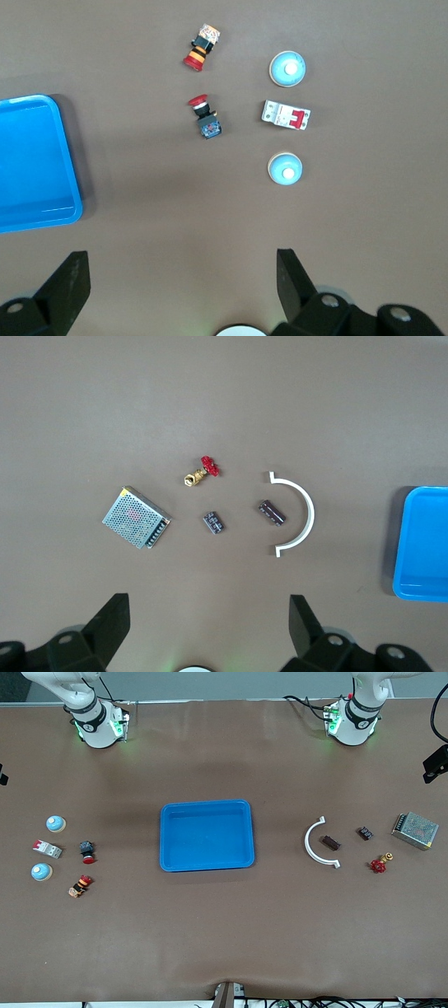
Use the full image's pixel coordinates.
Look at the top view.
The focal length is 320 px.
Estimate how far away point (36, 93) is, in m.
0.620
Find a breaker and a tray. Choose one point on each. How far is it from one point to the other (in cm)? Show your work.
Breaker: at (285, 115), depth: about 54.0 cm
Tray: at (62, 146), depth: about 60.5 cm
Gap across the image: about 41.0 cm
Depth gap = 60.5 - 54.0 = 6.5 cm
Straight-line distance = sqrt(gap across the image^2 + depth gap^2) = sqrt(41.0^2 + 6.5^2) = 41.5 cm
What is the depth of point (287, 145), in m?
0.613
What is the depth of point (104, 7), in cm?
58.3
